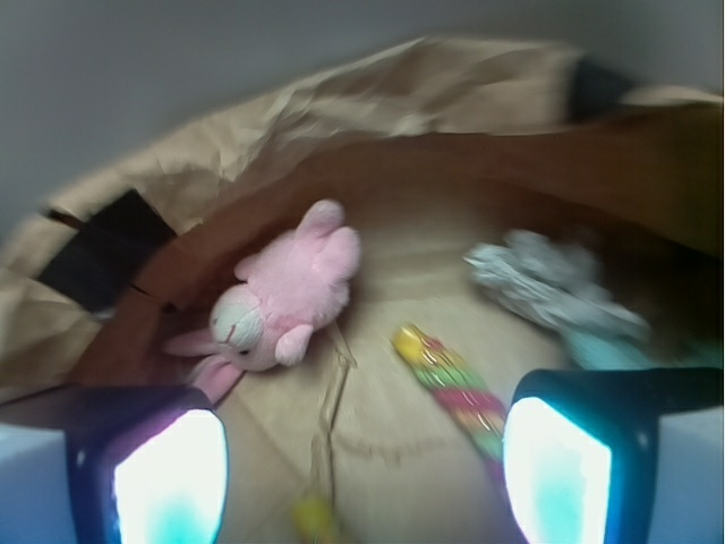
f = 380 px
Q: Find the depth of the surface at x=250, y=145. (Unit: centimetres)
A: 11.1 cm
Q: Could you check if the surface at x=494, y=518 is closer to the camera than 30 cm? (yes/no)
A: Yes
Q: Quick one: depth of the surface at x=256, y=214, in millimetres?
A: 146 mm
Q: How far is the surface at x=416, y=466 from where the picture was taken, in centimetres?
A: 13.8 cm
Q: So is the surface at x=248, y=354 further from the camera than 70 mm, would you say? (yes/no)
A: Yes
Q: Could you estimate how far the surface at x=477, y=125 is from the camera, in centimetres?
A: 9.9 cm
